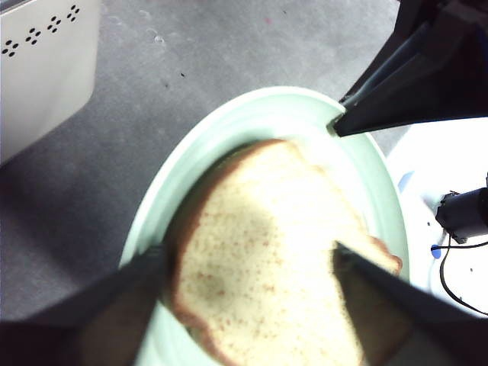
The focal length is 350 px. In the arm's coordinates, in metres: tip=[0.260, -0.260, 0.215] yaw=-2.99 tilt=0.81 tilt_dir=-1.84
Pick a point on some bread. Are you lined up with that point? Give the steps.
Bread: at (268, 252)
Where the gripper would land if lowered straight down: (245, 254)
Gap right in the image ≈ 0.010 m
Gap up in the image ≈ 0.001 m
Image right, in the arm's axes = (cos(yaw), sin(yaw)) = (cos(-2.99), sin(-2.99)) = (-0.989, -0.151)
Image up, in the arm's axes = (-sin(yaw), cos(yaw)) = (0.151, -0.989)
Move = gap right × image right + gap up × image up = 0.010 × (-0.989, -0.151) + 0.001 × (0.151, -0.989) = (-0.010, -0.002) m
Target = tip + move = (0.260, -0.260) + (-0.010, -0.002) = (0.250, -0.262) m
Distance to move = √((-0.010)² + (-0.002)²) = 0.010 m
Lined up (within 0.02 m)? 0.010 < 0.02, so yes
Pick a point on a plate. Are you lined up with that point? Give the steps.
Plate: at (229, 121)
Where the gripper would land if lowered straight down: (245, 254)
Gap right in the image ≈ -0.010 m
Gap up in the image ≈ 0.052 m
Image right, in the arm's axes = (cos(yaw), sin(yaw)) = (cos(-2.99), sin(-2.99)) = (-0.989, -0.151)
Image up, in the arm's axes = (-sin(yaw), cos(yaw)) = (0.151, -0.989)
Move = gap right × image right + gap up × image up = -0.010 × (-0.989, -0.151) + 0.052 × (0.151, -0.989) = (0.018, -0.050) m
Target = tip + move = (0.260, -0.260) + (0.018, -0.050) = (0.278, -0.310) m
Distance to move = √(0.018² + (-0.050)²) = 0.053 m
Lined up (within 0.02 m)? 0.053 ≥ 0.02, so no
